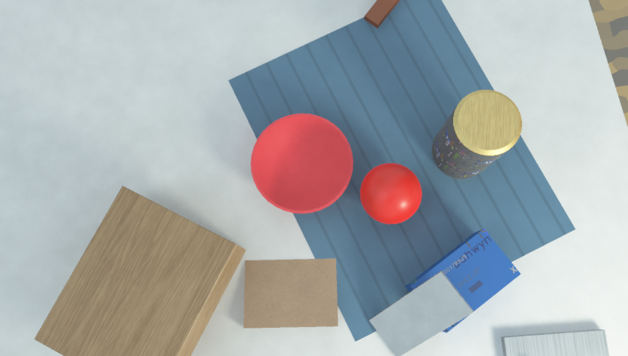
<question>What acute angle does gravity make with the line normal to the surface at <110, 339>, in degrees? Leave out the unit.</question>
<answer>0</answer>
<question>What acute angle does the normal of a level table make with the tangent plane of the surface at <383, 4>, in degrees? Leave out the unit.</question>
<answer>90</answer>
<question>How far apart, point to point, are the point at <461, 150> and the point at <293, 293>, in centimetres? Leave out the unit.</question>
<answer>23.8</answer>
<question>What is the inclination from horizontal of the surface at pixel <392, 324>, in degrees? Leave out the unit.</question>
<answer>39</answer>
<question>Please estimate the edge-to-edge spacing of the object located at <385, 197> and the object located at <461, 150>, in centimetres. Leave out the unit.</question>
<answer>3.5</answer>
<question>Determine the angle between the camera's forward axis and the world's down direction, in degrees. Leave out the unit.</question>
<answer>12</answer>
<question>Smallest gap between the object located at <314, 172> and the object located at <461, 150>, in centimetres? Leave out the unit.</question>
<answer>9.4</answer>
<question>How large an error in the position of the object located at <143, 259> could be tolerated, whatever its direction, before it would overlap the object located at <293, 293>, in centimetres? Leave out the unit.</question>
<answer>0.4</answer>
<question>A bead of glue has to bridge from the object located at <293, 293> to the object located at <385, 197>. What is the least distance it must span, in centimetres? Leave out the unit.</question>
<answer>6.3</answer>
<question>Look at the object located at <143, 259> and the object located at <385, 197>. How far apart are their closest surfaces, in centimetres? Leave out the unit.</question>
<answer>13.8</answer>
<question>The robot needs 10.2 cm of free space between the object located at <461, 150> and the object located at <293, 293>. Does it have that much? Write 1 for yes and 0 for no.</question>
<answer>1</answer>
